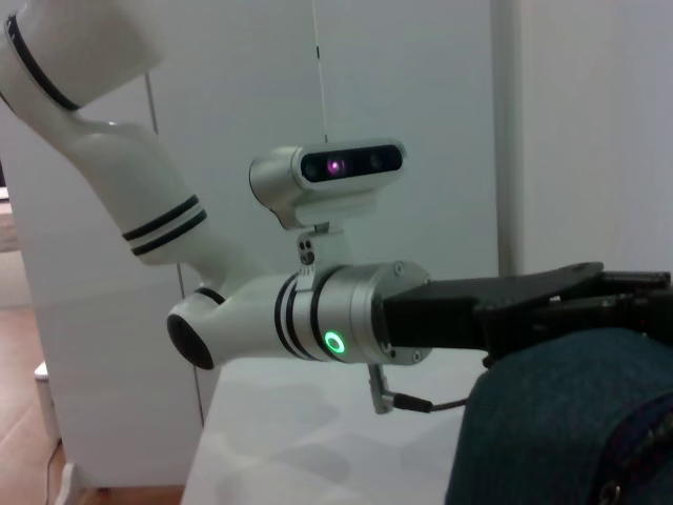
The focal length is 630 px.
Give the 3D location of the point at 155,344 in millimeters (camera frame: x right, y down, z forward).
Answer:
(-433, 206, 1467)

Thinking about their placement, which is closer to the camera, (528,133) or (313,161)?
(313,161)

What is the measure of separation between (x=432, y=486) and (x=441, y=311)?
0.601 feet

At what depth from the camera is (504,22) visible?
125.3 cm

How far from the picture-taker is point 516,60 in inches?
49.31

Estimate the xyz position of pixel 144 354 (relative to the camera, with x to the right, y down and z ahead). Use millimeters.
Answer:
(-458, 228, 1474)

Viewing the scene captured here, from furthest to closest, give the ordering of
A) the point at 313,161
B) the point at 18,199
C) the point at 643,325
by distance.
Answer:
the point at 18,199 > the point at 313,161 > the point at 643,325

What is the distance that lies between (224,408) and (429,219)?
0.868m

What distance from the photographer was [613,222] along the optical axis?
0.980 meters

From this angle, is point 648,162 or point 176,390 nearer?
point 648,162

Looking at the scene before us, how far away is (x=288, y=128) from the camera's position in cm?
135.2

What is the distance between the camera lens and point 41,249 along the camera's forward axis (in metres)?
1.420

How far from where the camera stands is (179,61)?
1.318 m

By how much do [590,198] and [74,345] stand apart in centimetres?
114.8

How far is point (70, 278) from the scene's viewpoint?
1.435m

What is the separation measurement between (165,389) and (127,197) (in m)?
1.143

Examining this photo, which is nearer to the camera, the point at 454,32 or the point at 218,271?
the point at 218,271

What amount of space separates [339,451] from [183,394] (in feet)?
3.531

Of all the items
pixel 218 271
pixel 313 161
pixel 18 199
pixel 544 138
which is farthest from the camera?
pixel 18 199

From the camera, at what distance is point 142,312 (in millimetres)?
1449

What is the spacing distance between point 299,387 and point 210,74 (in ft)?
2.955

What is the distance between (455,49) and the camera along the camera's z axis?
1.275m

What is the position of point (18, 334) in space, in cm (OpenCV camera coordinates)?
(-137.2, 33.3, 271.2)
